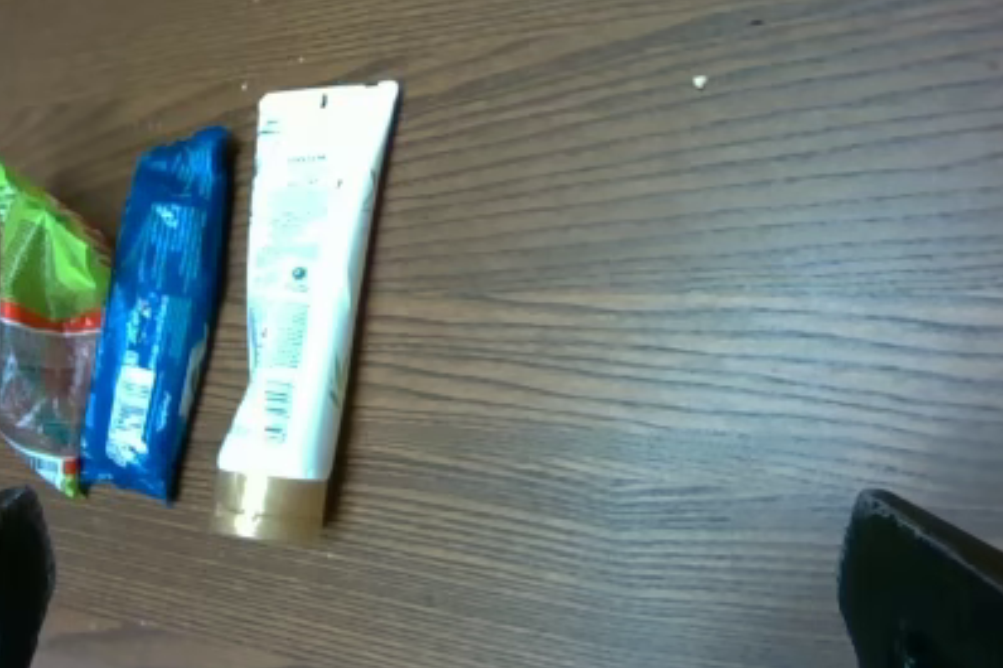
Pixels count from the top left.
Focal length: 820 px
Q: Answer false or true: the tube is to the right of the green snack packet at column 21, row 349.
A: true
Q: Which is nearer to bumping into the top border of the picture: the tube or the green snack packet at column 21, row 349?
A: the tube
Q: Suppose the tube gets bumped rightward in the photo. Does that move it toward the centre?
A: yes
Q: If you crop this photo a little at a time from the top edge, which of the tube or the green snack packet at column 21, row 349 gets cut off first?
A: the tube
